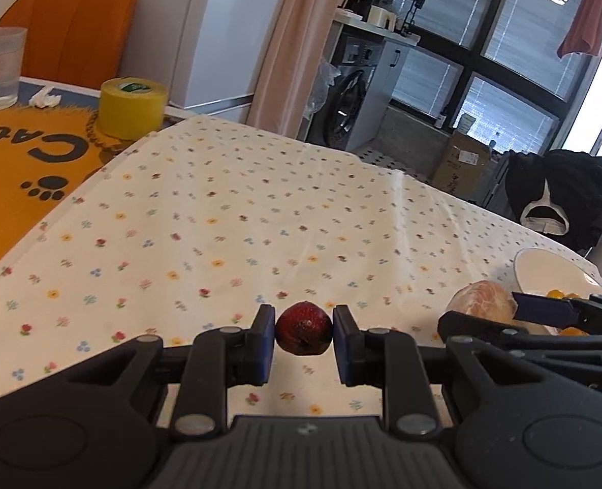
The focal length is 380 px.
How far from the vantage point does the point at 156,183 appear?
29.5 cm

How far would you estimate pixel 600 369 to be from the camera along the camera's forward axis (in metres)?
0.100

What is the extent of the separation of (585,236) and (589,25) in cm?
129.9

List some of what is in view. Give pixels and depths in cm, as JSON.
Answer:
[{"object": "dark red strawberry", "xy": [304, 335], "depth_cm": 13.4}, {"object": "flowered tablecloth", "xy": [234, 215], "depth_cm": 31.1}]

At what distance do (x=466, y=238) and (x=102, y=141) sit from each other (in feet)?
1.406

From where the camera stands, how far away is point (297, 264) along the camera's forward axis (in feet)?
0.967

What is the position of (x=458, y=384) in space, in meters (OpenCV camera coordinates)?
(0.038, 0.034, 0.081)

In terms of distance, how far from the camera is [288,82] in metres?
1.140

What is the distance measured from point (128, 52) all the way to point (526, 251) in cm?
99.8

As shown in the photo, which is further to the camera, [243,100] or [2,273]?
[243,100]

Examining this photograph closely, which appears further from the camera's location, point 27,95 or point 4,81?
point 27,95

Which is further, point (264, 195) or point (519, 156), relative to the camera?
point (519, 156)

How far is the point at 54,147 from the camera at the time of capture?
0.321 meters

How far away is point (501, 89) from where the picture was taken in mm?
2305

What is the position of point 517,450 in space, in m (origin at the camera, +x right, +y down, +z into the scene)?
(0.036, 0.035, 0.048)

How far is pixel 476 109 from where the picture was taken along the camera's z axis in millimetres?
2467

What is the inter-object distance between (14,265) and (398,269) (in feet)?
0.961

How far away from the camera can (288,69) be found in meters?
1.113
